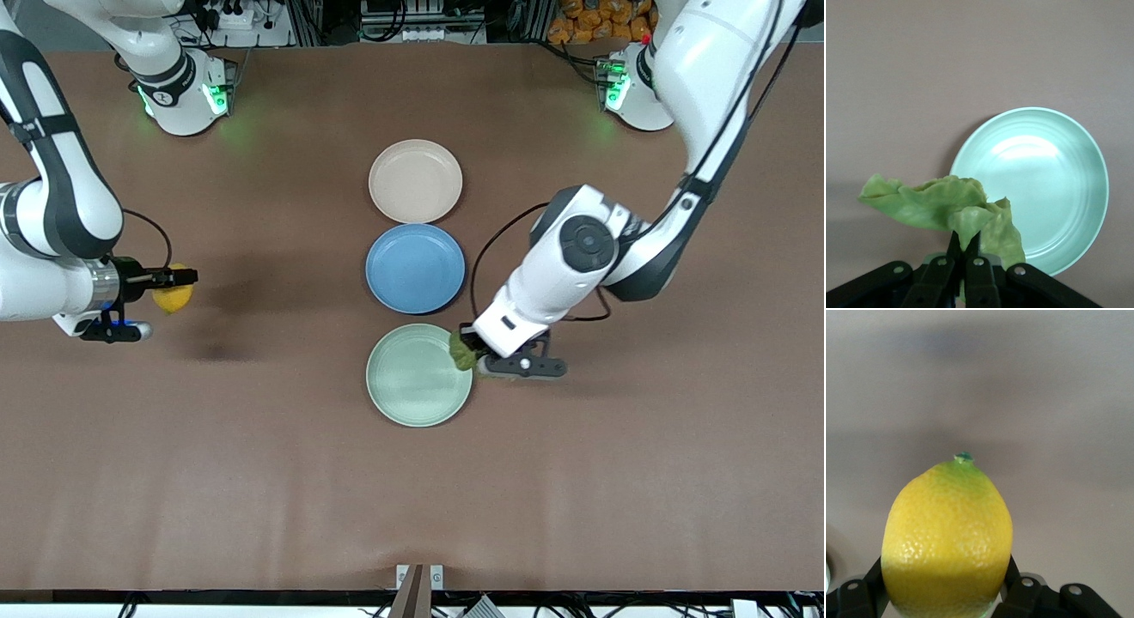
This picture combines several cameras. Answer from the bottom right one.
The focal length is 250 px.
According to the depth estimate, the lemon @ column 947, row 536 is 101 mm from the camera.
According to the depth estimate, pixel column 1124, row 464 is 236 mm from the camera.
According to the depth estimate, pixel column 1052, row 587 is 350 mm from the camera.
